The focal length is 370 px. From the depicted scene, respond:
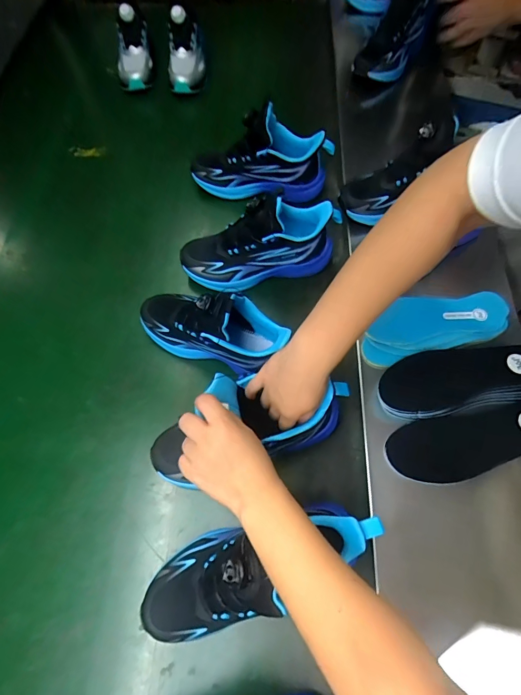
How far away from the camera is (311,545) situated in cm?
27.9

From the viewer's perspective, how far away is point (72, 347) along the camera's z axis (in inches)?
21.87

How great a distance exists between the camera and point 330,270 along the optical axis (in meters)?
0.61

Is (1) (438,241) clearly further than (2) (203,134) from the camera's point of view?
No

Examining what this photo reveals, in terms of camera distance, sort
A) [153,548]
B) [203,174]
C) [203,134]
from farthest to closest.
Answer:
[203,134], [203,174], [153,548]

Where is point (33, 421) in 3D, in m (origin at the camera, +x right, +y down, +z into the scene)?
(-0.326, 0.106, 0.524)

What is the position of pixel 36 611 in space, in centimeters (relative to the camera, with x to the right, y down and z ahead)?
(-26.0, 30.6, 42.3)

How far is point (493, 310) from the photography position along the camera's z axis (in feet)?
1.74

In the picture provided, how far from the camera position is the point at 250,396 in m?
0.43

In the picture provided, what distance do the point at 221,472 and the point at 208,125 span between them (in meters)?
0.98

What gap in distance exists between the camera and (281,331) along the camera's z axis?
450 millimetres

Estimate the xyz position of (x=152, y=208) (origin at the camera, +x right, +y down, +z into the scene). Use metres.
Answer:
(-0.205, -0.264, 0.692)

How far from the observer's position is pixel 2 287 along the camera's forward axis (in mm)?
621

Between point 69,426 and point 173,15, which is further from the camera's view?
point 173,15

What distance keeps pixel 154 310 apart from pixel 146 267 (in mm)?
152

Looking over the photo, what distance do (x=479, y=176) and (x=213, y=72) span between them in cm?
94.3

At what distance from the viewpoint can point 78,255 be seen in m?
0.68

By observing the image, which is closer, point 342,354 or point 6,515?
point 342,354

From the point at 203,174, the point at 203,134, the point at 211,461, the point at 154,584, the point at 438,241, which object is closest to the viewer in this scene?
the point at 438,241

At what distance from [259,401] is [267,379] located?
0.164 ft

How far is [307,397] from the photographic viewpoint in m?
0.37

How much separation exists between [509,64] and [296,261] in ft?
4.00

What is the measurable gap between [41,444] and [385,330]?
507 mm
